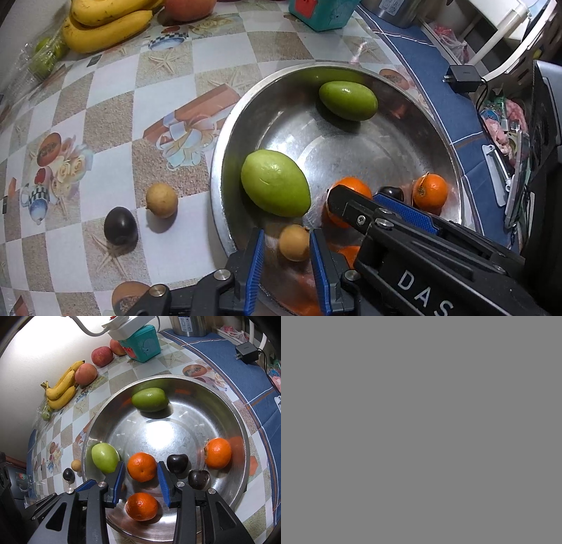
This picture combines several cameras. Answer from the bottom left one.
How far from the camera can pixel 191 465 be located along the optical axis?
125mm

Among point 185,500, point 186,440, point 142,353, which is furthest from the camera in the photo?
point 142,353

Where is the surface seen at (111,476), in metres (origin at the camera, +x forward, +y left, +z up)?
(0.089, 0.026, -0.036)

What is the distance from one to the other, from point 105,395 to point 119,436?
0.112m

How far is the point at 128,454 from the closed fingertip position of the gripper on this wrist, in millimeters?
38

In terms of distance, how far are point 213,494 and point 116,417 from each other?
0.171 metres

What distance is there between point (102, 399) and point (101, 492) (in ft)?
0.674

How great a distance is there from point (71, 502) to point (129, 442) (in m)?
0.124

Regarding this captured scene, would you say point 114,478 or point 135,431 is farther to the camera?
point 135,431

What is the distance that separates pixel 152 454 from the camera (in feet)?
0.488

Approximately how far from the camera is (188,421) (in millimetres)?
141

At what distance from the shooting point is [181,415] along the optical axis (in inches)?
5.80

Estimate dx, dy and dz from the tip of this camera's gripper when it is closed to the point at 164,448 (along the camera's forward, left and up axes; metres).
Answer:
(0.016, -0.032, 0.020)

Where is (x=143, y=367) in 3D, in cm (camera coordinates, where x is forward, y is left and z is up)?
(21.0, -0.9, 15.9)

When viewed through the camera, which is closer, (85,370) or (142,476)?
(142,476)

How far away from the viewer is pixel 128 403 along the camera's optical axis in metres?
0.173

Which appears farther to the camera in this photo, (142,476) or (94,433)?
(94,433)

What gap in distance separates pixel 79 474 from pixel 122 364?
11.60 inches

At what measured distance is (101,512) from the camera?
1.95 inches

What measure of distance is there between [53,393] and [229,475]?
0.484 metres

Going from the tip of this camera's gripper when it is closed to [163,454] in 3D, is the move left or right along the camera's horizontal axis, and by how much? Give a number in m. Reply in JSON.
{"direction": "right", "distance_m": 0.030}

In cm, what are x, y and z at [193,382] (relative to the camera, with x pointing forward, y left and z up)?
(12.1, -7.3, 7.4)

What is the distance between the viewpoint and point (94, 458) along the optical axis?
0.468 feet

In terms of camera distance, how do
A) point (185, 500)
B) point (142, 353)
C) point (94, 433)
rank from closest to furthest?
point (185, 500)
point (94, 433)
point (142, 353)

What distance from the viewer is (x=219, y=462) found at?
0.086 metres

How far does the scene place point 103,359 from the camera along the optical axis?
10.10 inches

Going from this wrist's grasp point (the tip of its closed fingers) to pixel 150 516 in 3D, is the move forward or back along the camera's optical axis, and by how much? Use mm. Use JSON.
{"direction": "back", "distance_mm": 30}
